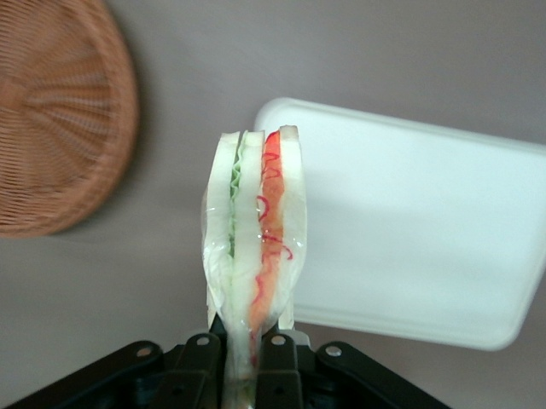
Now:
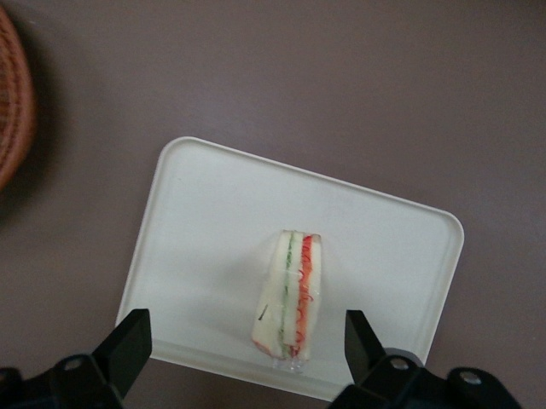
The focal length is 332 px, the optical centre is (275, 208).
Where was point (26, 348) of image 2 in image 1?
[160, 312]
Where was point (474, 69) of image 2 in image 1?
out of view
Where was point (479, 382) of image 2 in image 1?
on the gripper
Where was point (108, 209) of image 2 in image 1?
hidden
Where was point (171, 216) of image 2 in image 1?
hidden
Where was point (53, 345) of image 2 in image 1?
[182, 309]
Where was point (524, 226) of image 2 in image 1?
out of view
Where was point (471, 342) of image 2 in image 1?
out of view
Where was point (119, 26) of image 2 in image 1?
out of view
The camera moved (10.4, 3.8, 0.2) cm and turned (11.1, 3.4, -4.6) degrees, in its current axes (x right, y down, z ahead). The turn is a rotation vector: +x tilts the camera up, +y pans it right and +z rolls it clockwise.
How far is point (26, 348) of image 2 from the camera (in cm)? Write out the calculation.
Match in image 1: (160, 312)
Lens distortion: small
Without the rotation = (160, 312) rotated by (-11.1, -3.4, 4.6) degrees = (115, 380)
Parallax in x = 115 − 26 = 89 px
Pixels from centre = 115 − 275 = -160 px
Depth = (focal length × move right − pixels from centre × move ahead) ÷ parallax = (332 × 10.4 − (-160) × 0.2) ÷ 89 = (3452.8 − (-32)) ÷ 89 = 3484.8 ÷ 89 = 39.2 cm
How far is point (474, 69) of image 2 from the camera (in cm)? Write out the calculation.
Match in image 1: out of view, so can't triangulate
Depth by eye ≈ 40.0 cm
